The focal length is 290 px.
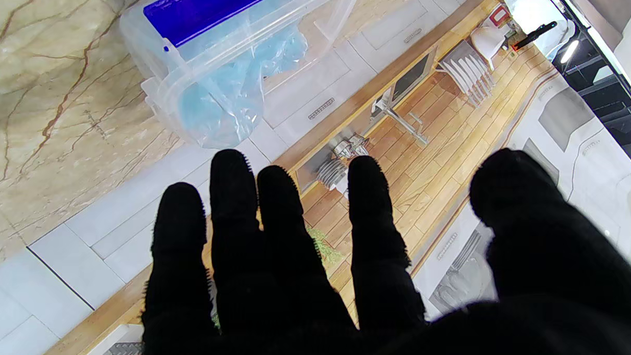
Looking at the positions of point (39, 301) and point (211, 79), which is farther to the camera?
point (39, 301)

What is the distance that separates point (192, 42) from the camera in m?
0.18

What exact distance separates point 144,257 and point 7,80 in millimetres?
350

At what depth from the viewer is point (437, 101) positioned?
753 mm

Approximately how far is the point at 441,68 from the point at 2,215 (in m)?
0.91

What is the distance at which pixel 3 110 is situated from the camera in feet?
0.60

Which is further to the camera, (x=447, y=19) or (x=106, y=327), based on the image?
(x=447, y=19)

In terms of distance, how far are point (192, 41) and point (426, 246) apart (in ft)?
1.90

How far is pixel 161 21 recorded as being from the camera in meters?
0.17

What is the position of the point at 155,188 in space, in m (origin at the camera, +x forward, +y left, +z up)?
(0.469, 0.266, -0.018)

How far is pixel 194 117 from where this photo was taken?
0.740 ft

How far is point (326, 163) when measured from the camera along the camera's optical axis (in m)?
0.62

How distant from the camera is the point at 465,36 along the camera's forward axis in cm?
84.4

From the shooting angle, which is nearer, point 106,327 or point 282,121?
point 106,327

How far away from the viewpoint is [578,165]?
0.85 meters

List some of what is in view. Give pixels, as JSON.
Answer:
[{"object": "film", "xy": [229, 103]}]

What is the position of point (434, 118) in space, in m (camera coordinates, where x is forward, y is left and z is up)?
(0.736, -0.307, 0.152)

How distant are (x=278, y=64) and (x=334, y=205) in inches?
14.30
